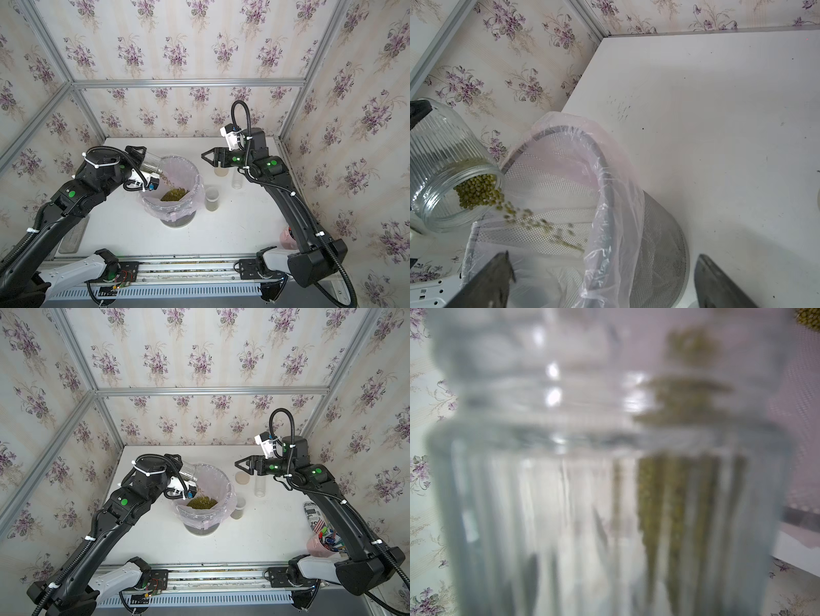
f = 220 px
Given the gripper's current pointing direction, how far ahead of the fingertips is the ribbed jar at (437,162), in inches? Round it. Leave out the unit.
5

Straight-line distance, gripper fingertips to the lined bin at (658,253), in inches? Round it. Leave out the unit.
9

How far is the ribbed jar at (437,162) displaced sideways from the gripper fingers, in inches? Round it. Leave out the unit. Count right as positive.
-6

